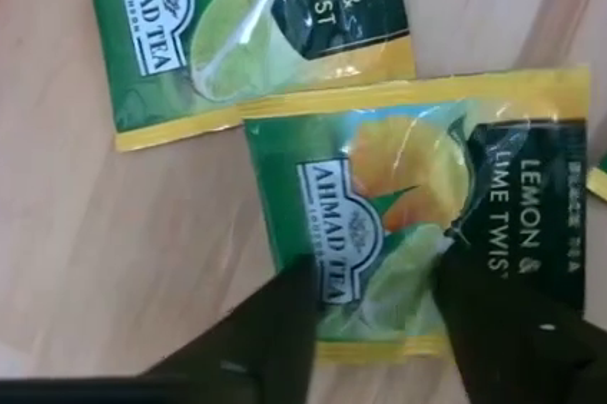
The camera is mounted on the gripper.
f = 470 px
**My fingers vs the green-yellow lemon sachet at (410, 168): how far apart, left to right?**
Approximately 0.3 centimetres to the right.

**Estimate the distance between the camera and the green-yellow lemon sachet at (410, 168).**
Approximately 9.8 centimetres.

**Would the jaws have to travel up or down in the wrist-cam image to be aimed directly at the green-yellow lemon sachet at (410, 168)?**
Shift up.

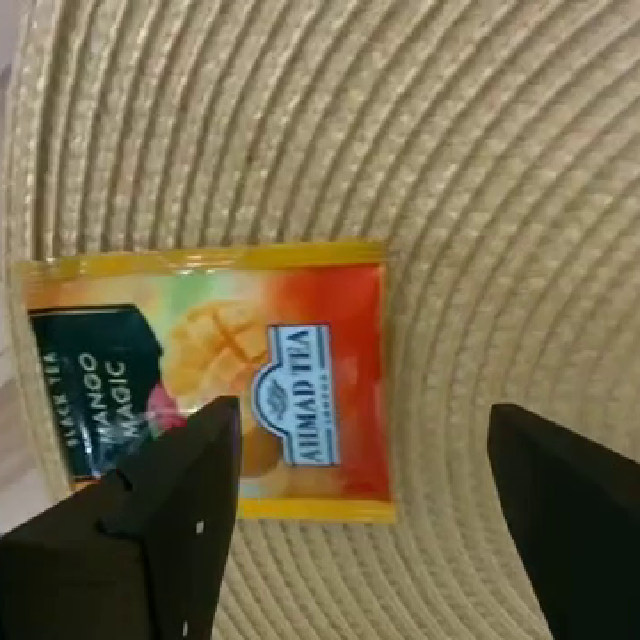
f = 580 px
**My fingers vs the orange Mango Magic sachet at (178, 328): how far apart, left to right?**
Approximately 4.2 centimetres to the left.

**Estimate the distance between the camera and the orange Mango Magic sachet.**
Approximately 12.9 centimetres.

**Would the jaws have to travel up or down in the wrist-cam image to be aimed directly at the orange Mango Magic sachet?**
Shift up.

